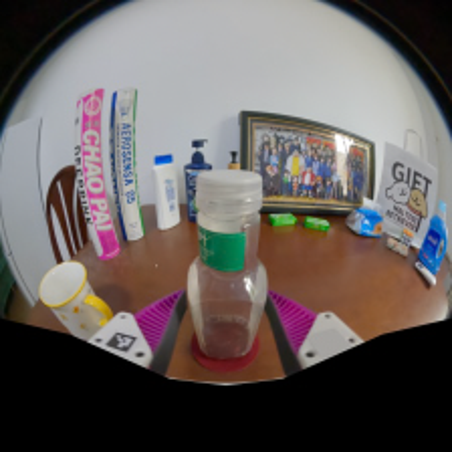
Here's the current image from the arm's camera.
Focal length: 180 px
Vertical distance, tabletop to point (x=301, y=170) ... 15 cm.
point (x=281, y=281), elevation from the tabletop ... 0 cm.
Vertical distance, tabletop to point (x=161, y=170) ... 16 cm.
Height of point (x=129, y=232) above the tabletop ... 3 cm.
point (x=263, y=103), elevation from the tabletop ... 39 cm.
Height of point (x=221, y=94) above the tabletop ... 42 cm.
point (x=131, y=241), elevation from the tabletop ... 0 cm.
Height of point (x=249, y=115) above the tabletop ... 33 cm.
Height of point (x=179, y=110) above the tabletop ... 36 cm.
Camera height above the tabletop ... 22 cm.
